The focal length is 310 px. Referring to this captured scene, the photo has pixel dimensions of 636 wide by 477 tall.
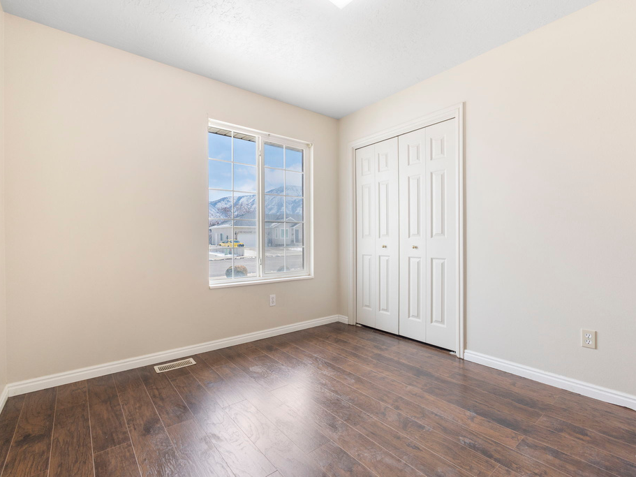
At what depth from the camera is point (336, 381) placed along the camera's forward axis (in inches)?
93.4

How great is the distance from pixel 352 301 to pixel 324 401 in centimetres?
195

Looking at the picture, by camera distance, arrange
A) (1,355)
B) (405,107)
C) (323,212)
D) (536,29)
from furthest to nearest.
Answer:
(323,212), (405,107), (536,29), (1,355)

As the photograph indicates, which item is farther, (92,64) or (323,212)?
(323,212)

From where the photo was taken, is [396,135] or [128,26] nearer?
[128,26]

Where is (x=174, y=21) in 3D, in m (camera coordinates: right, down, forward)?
(-1.03, -1.56, 2.23)

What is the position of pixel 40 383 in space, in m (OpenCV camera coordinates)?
(-1.98, 1.03, 2.19)

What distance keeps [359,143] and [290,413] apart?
301cm

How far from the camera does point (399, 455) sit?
61.6 inches

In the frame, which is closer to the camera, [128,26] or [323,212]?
[128,26]

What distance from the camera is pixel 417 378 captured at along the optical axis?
2.42m

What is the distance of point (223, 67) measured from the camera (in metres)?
2.83

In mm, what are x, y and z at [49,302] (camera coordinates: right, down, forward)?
(-1949, 467, 2233)

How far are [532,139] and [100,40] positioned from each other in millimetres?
3425

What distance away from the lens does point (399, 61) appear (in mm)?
2807

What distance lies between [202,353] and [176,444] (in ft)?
4.34

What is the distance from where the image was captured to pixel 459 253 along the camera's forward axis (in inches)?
112

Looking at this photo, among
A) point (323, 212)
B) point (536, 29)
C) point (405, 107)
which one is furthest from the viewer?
point (323, 212)

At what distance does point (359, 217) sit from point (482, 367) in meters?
2.01

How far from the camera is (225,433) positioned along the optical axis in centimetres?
173

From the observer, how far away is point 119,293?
2524 millimetres

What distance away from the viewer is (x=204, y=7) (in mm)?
2106

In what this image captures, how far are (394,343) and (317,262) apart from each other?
129 centimetres
